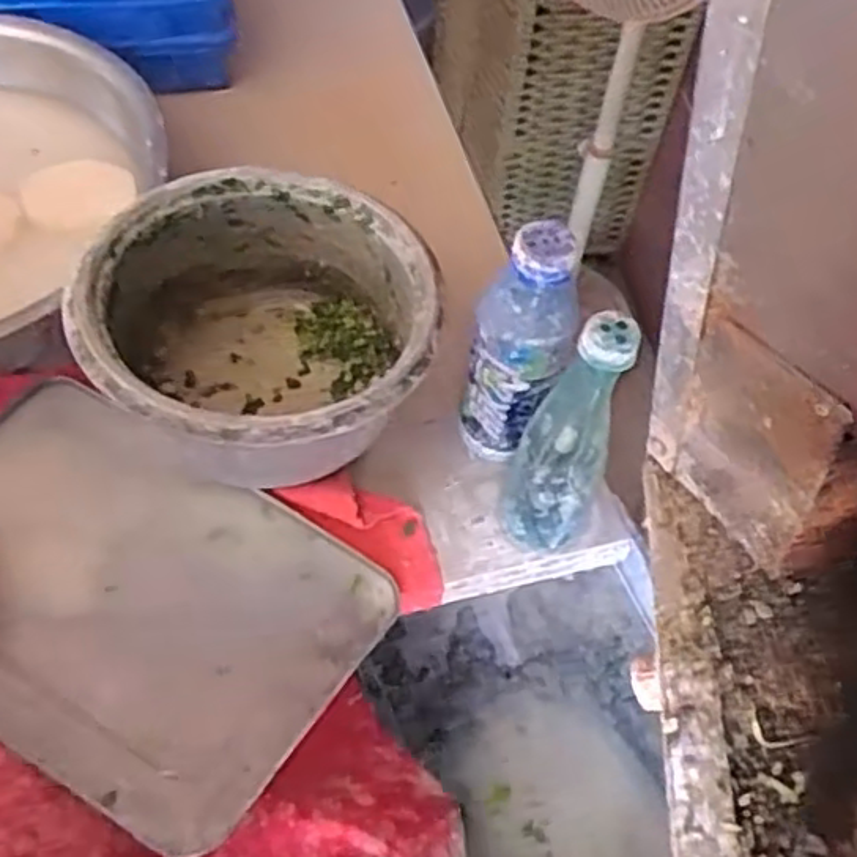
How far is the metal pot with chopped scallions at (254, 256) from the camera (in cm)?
68.3
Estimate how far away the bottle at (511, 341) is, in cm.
63.4
